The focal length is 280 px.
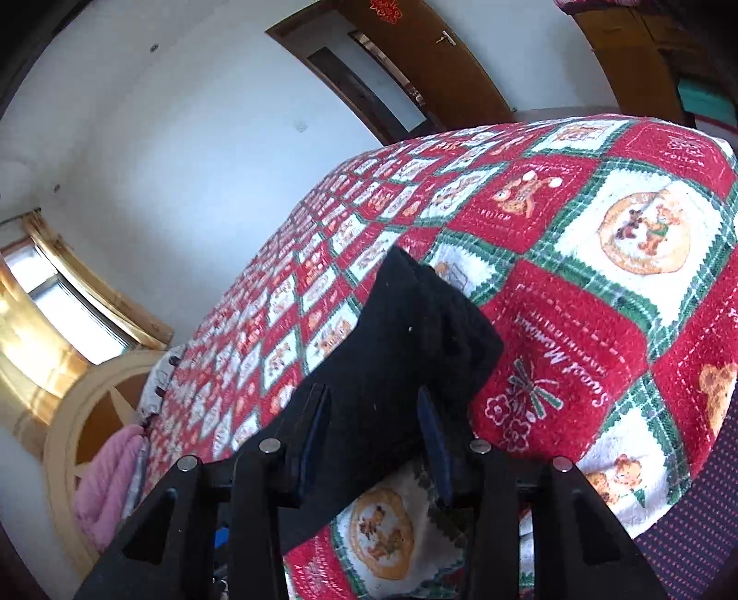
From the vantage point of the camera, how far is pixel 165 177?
1751 millimetres

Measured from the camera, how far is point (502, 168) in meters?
0.209

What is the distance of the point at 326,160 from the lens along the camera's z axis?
2197 mm

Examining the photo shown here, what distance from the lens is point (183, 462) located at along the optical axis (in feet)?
0.211

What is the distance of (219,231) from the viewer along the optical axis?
2.146 meters

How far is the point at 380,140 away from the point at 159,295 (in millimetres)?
2540

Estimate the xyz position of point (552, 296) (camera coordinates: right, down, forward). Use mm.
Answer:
(76, -9, 102)

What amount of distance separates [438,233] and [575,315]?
0.492ft

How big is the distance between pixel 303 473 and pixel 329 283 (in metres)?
0.380

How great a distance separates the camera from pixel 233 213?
212.7 centimetres

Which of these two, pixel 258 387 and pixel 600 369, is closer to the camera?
pixel 600 369

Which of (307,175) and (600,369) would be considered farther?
(307,175)

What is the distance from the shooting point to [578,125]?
0.507 feet

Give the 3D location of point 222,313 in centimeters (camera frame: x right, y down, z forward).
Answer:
(-65.5, -1.7, 112.1)

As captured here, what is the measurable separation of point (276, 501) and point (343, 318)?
234 millimetres

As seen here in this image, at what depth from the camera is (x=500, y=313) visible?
12.3cm

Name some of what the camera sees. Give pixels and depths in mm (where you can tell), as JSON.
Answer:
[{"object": "black pants", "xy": [406, 342]}, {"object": "bedspread", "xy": [600, 286], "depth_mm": 86}, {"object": "window", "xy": [51, 314]}, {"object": "pink cloth", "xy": [111, 480]}]

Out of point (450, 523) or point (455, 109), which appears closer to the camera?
point (450, 523)
